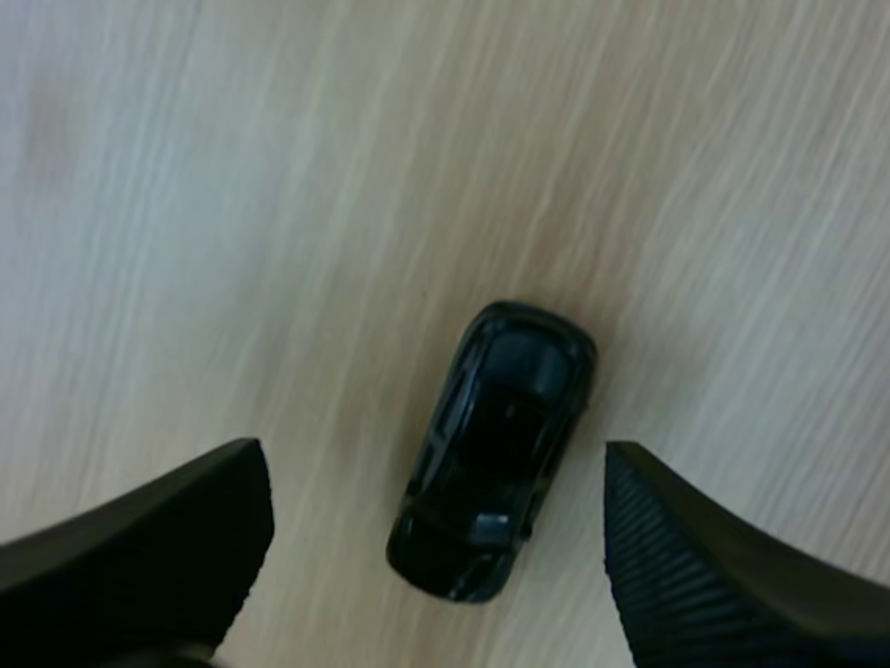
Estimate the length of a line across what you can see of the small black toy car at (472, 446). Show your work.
Actual size ≈ 2.7 cm
Edges: (429, 429), (551, 478)
Size in pixels = √((551 − 429)² + (478 − 429)²) = 131 px
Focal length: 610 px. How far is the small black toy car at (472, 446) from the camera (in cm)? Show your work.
Distance = focal length × actual size ÷ size in pixels = 610 × 2.7 ÷ 131 = 12.6 cm
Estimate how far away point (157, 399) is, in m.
0.142
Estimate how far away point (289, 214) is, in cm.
13.2
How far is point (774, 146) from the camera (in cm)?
12.3
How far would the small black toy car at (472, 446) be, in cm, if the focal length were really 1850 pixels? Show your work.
Distance = focal length × actual size ÷ size in pixels = 1850 × 2.7 ÷ 131 = 38.1 cm
